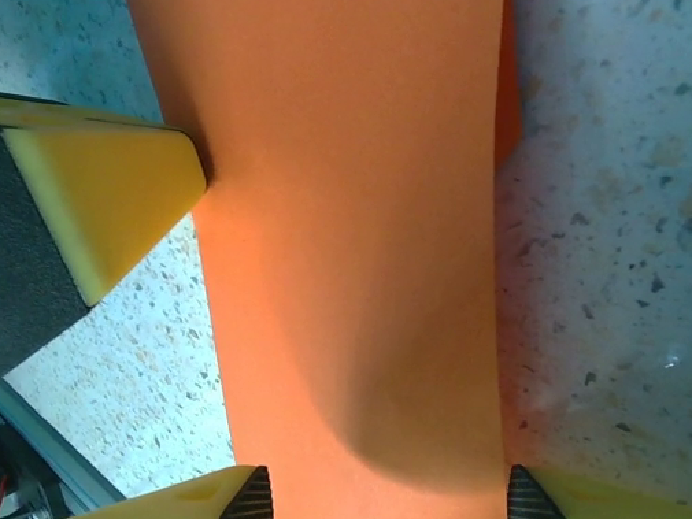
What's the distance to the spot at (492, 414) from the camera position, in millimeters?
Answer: 95 millimeters.
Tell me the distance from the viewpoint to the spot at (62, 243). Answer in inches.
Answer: 4.0 inches.
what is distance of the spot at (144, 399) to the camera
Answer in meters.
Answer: 0.208 meters.
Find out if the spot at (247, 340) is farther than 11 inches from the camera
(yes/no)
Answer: No.
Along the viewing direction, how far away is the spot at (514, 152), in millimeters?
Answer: 79 millimeters.
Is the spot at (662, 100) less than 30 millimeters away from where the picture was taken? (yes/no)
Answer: No.
